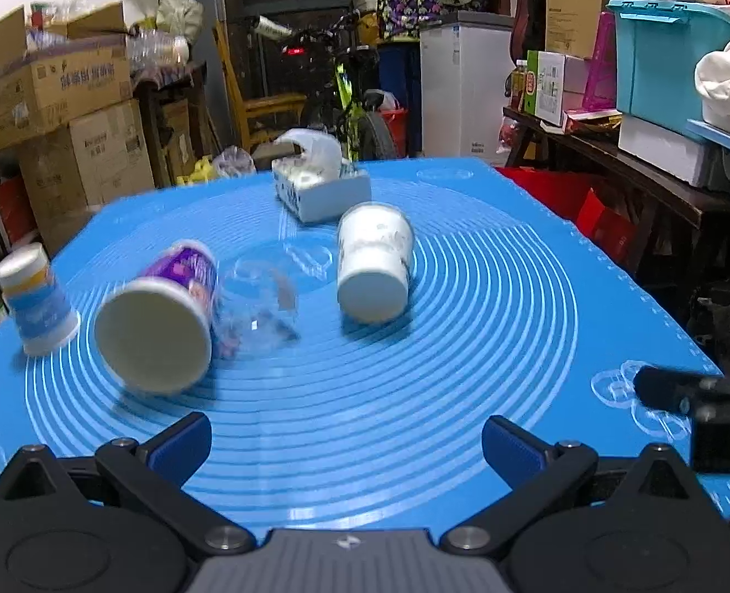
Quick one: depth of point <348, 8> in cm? 256.1 cm, roughly.
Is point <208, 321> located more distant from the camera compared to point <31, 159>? no
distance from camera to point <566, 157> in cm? Its depth is about 114.5 cm.
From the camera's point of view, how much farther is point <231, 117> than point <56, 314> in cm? by 169.0 cm
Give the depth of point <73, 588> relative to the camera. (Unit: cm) 3.6 cm from the camera.
